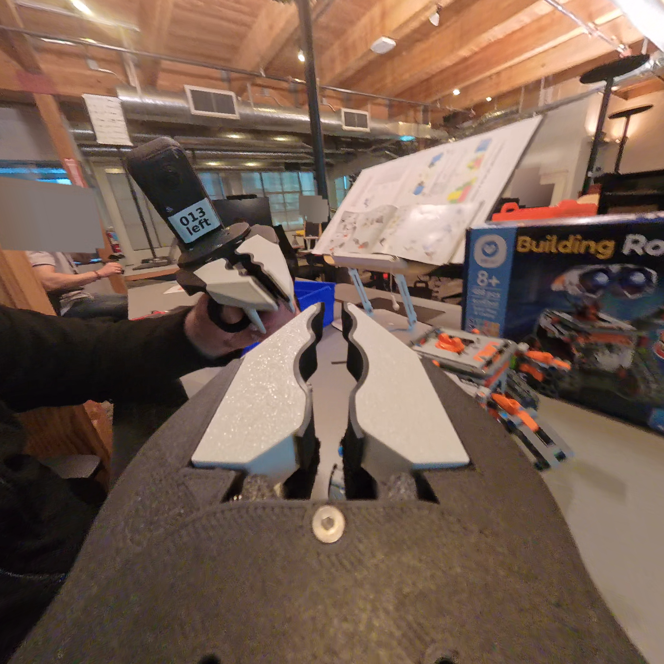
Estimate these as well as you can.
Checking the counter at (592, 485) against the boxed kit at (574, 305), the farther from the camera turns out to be the boxed kit.
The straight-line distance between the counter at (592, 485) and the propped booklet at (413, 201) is 51.6cm.
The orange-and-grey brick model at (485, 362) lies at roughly 26.3cm from the camera.
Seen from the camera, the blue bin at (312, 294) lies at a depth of 63.2cm.
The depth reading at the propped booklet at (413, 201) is 56.5cm.
